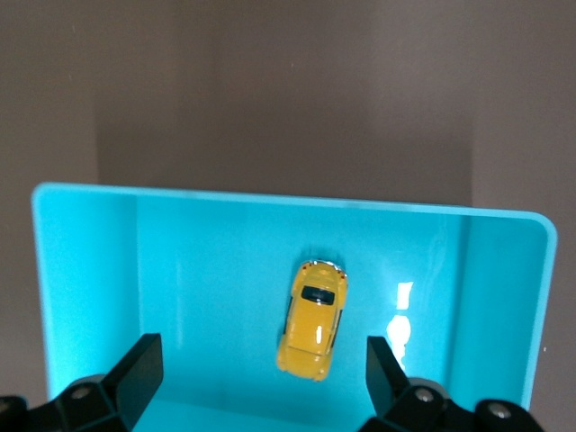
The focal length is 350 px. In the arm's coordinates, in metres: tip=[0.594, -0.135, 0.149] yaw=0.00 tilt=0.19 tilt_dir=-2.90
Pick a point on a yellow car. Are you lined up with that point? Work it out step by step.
Yellow car: at (320, 283)
Spot straight below the gripper: (306, 261)
Offset right in the picture: about 0.014 m
Offset up in the picture: about -0.014 m
Picture right, in the arm's axes = (cos(yaw), sin(yaw)) = (cos(0.00), sin(0.00)) = (1.000, 0.000)
Picture up, in the arm's axes = (-sin(yaw), cos(yaw)) = (0.000, 1.000)
Move = offset right * picture right + offset up * picture up = 0.014 * (1.000, 0.000) + (-0.014) * (0.000, 1.000) = (0.014, -0.014) m
New position = tip + move = (0.594, -0.135) + (0.014, -0.014) = (0.608, -0.149) m
Distance to move = sqrt(0.014^2 + (-0.014)^2) = 0.01980 m
Lined up (within 0.02 m)? 0.01980 < 0.02, so yes
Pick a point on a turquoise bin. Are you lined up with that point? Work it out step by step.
Turquoise bin: at (191, 265)
Spot straight below the gripper: (306, 261)
Offset right in the picture: about -0.111 m
Offset up in the picture: about -0.013 m
Picture right, in the arm's axes = (cos(yaw), sin(yaw)) = (cos(0.00), sin(0.00)) = (1.000, 0.000)
Picture up, in the arm's axes = (-sin(yaw), cos(yaw)) = (0.000, 1.000)
Move = offset right * picture right + offset up * picture up = -0.111 * (1.000, 0.000) + (-0.013) * (0.000, 1.000) = (-0.111, -0.013) m
New position = tip + move = (0.594, -0.135) + (-0.111, -0.013) = (0.483, -0.148) m
Distance to move = sqrt((-0.111)^2 + (-0.013)^2) = 0.112 m
Lined up (within 0.02 m)? 0.112 >= 0.02, so no
